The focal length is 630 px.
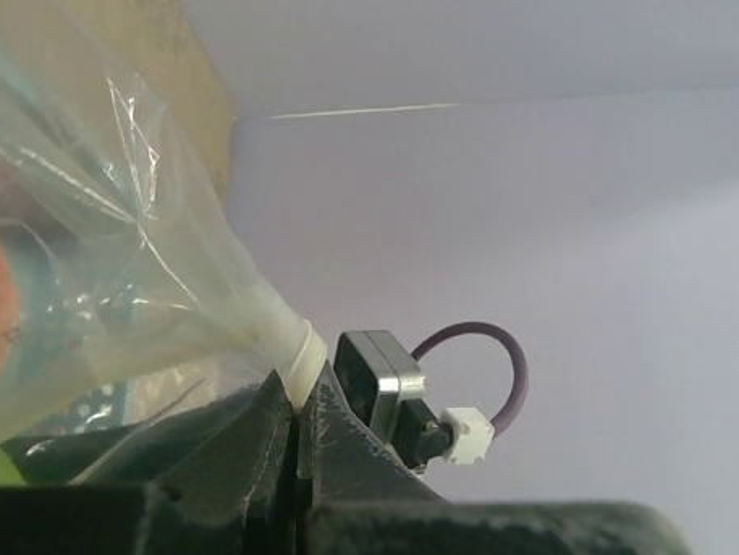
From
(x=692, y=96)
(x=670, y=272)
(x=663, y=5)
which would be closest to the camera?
(x=663, y=5)

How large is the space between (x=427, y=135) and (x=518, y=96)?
151 mm

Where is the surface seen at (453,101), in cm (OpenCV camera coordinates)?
(13.0, -27.6, 98.4)

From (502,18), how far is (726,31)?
11.99 inches

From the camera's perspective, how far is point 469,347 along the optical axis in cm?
88.2

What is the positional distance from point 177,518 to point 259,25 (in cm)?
84.5

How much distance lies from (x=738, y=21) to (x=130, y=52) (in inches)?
29.70

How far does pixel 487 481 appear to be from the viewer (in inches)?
32.05

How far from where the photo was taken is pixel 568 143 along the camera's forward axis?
950 millimetres

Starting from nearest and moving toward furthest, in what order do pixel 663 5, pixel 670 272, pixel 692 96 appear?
pixel 663 5
pixel 670 272
pixel 692 96

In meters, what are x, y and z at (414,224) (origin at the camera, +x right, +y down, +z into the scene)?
(0.066, -0.080, 0.939)

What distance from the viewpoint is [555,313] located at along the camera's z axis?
873 millimetres

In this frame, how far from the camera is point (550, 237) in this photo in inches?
35.74

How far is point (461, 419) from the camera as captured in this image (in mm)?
251

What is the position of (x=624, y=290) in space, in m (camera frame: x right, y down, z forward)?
(0.345, 0.017, 0.868)

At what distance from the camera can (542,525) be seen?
1.27 inches

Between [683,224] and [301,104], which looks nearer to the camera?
[683,224]

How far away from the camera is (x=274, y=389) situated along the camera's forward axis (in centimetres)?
11.9

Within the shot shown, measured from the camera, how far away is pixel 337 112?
1006 mm

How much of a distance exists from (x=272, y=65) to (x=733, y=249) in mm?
680

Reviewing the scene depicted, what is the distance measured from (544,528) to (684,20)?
37.07 inches

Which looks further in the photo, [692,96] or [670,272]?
[692,96]

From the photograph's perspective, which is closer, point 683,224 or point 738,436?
point 738,436
